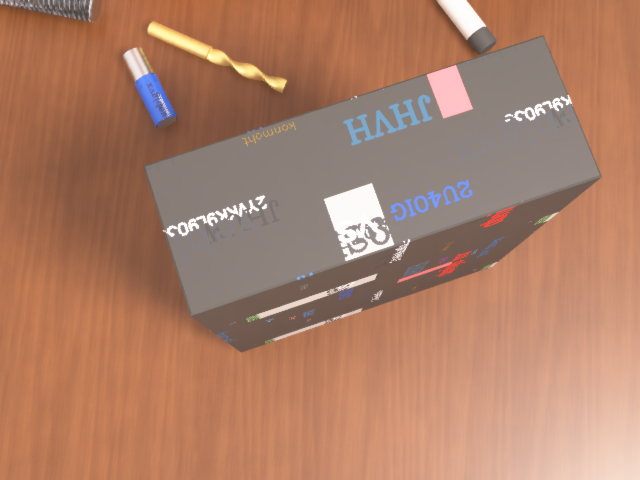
Checking: how far is the battery at (149, 87) from my camera right now? Use a full sentence.
=> The distance from the camera to the battery at (149, 87) is 54.7 cm.
Nearer to camera: the spot at (594, 169), or the spot at (439, 41)? Use a full sentence.
=> Measured from the camera, the closer of the spot at (594, 169) and the spot at (439, 41) is the spot at (594, 169).
Is the spot at (188, 42) nearer the camera than the box at (371, 195) is?
=> No
How far does the camera sit from the spot at (240, 120)? Use a full sentence.
=> The image puts the spot at (240, 120) at a depth of 55.8 cm.
What's the camera depth reading for the spot at (261, 152)? Tell me briefly.
=> The spot at (261, 152) sits 33.1 cm from the camera.
Estimate how far from the lens the spot at (127, 367) is. Use a full sentence.
=> The spot at (127, 367) appears at a camera distance of 53.0 cm.
